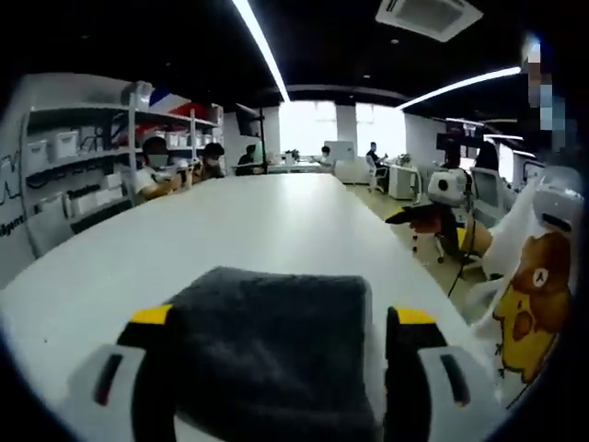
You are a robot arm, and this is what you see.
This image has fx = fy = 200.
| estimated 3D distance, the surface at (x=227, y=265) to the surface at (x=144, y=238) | 0.337 m |
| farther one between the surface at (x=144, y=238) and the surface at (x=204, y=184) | the surface at (x=204, y=184) |
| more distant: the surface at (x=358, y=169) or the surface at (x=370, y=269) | the surface at (x=358, y=169) |
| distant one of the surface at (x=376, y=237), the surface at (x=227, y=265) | the surface at (x=376, y=237) |
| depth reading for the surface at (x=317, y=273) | 0.303 m |
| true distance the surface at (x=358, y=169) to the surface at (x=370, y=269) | 6.092 m |
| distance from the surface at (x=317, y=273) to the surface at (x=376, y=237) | 0.202 m |
